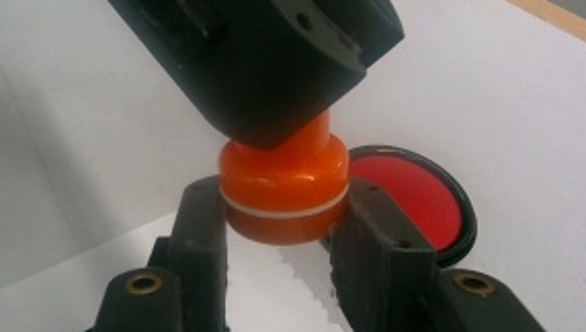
Question: How far is pixel (324,175) from me, looking through this camera (mm)? Roughly is fine.
Answer: 83 millimeters

Question: Please estimate how far pixel (552,117) lies from pixel (136,267). In mm, please. Roughly is fine.
Answer: 259 millimeters

Question: How far back from the lens is pixel (136,267) (mm)? Roughly is fine.
Answer: 165 millimeters

Question: Which is closest to the camera between pixel (533,52) and pixel (337,218)?
Answer: pixel (337,218)

Question: I need the depth offset of pixel (552,117) relative to pixel (441,224), please. In mm, please. Roughly is fine.
Answer: 96 millimeters

Question: how far pixel (337,218) from pixel (533,52)
In mm, please. Roughly is fine.
Answer: 315 millimeters

Question: Length of the straight line joining pixel (441,224) and pixel (324,175) (mm)? Roughly is fine.
Answer: 126 millimeters

Question: Work out how far pixel (74,279) is from the camera's viewpoint. In mm, please. Roughly is fine.
Answer: 157 millimeters

